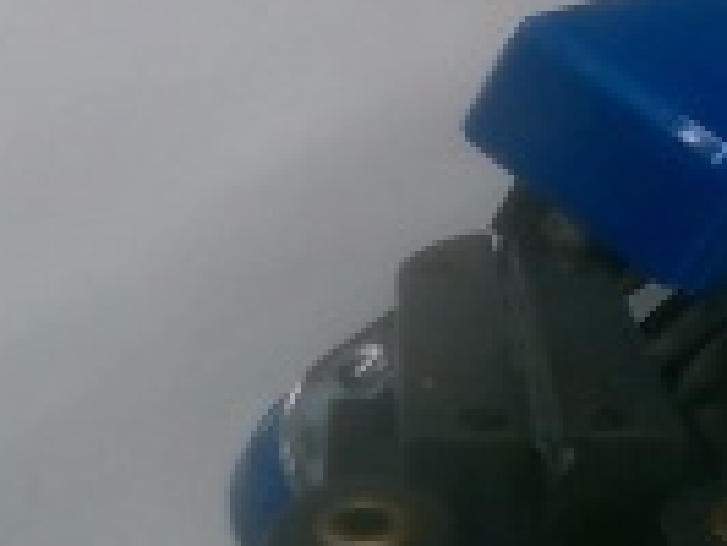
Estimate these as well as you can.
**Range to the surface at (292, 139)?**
~20.1 cm.

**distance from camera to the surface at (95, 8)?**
~21.7 cm.

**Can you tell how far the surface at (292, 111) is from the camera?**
~20.6 cm.

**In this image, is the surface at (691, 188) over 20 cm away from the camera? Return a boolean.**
False

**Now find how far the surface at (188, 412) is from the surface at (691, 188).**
~8.0 cm.

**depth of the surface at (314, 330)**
~17.5 cm.

